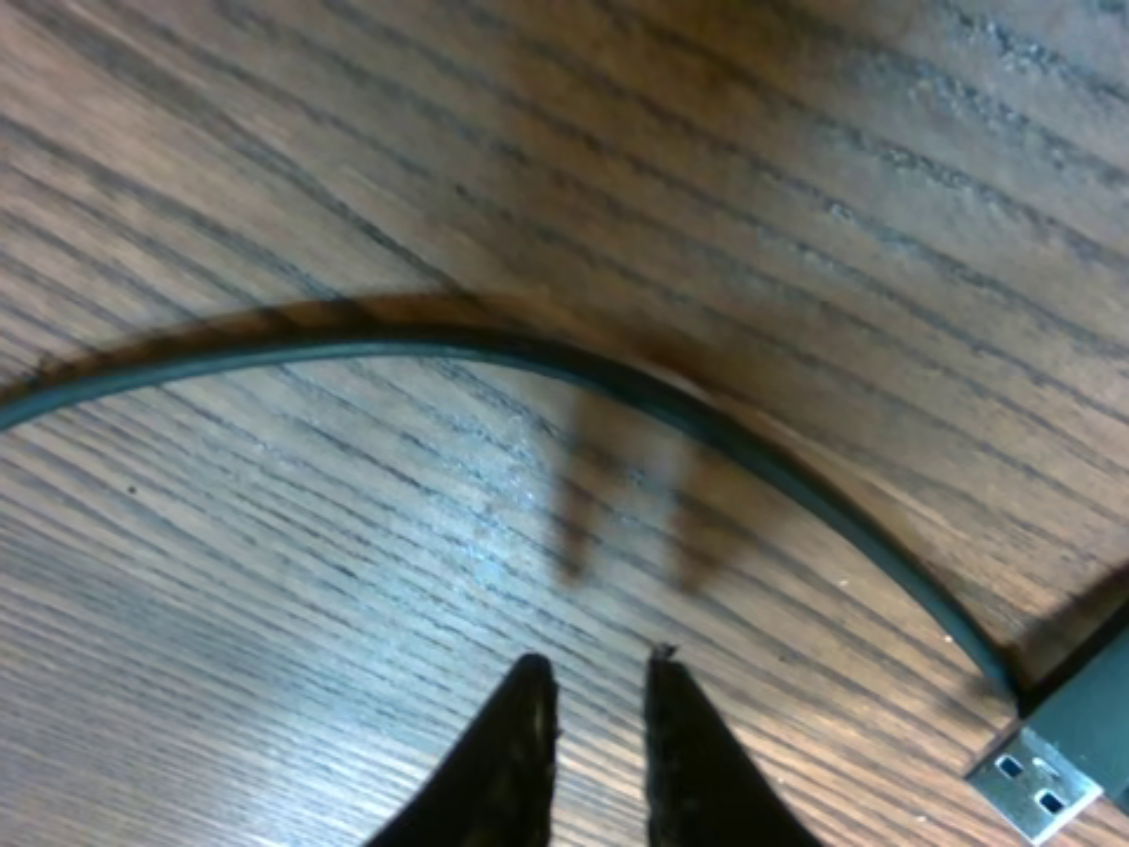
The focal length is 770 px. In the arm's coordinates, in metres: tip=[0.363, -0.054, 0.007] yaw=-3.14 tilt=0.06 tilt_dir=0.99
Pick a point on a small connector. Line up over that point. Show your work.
Small connector: at (1033, 784)
Where the gripper would land: (606, 613)
Error right in the image ≈ 0.058 m
Error up in the image ≈ -0.015 m
Image right, in the arm's axes = (cos(yaw), sin(yaw)) = (cos(-3.14), sin(-3.14)) = (-1.000, -0.002)
Image up, in the arm's axes = (-sin(yaw), cos(yaw)) = (0.002, -1.000)
Move = error right × image right + error up × image up = 0.058 × (-1.000, -0.002) + (-0.015) × (0.002, -1.000) = (-0.058, 0.015) m
New position = tip + move = (0.363, -0.054) + (-0.058, 0.015) = (0.305, -0.039) m
Length of the move = √((-0.058)² + 0.015²) = 0.060 m
Already lined up (within 0.02 m)? 0.060 ≥ 0.02, so no
